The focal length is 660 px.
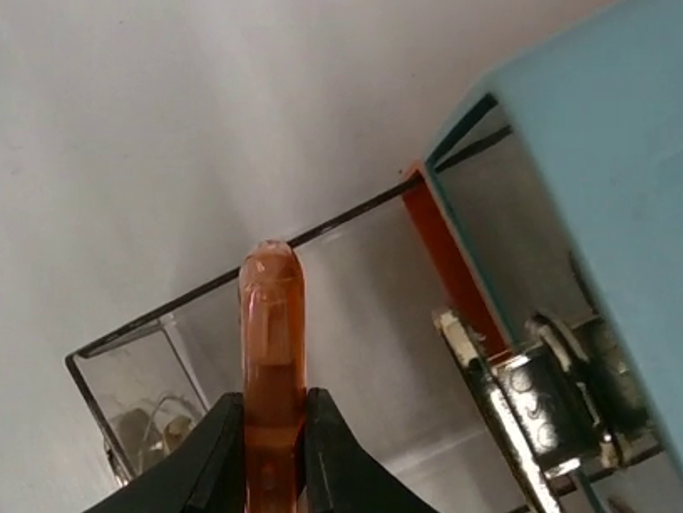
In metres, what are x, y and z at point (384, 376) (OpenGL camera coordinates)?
(0.013, -0.039, -0.212)

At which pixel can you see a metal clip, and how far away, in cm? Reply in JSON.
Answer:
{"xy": [533, 399], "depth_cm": 9.1}

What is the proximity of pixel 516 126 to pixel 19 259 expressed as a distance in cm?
19.4

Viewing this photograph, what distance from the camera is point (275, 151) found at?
0.211 m

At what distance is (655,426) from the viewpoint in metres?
0.067

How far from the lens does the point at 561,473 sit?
0.298 feet

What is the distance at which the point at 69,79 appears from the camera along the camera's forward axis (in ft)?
0.694

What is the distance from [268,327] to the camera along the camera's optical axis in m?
0.120

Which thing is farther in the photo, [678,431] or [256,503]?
[256,503]

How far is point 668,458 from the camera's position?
6.7 centimetres

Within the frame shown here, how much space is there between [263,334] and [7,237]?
0.136 metres

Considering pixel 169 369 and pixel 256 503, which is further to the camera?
pixel 169 369

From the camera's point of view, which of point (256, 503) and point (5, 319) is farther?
point (5, 319)

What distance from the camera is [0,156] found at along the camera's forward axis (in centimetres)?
21.3

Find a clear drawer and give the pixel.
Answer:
(123, 374)

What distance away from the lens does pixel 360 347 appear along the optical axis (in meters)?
0.212

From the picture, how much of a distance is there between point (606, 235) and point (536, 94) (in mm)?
15

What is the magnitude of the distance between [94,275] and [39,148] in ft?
0.147

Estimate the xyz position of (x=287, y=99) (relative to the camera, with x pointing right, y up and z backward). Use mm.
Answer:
(-17, 48, -211)
